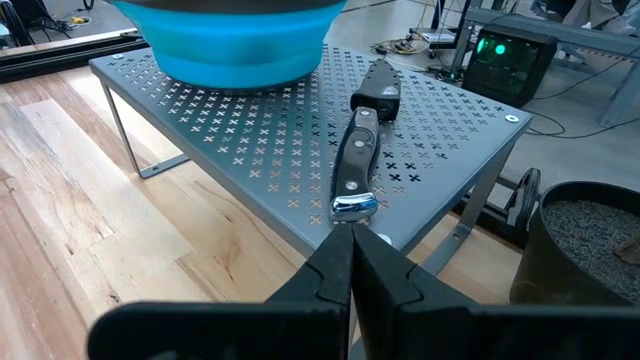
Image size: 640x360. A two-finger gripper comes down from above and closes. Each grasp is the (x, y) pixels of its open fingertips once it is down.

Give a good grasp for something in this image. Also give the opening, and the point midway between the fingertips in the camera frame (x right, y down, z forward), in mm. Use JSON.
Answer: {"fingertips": [[317, 156], [396, 166]], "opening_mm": 46, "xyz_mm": [21, -12, 189]}

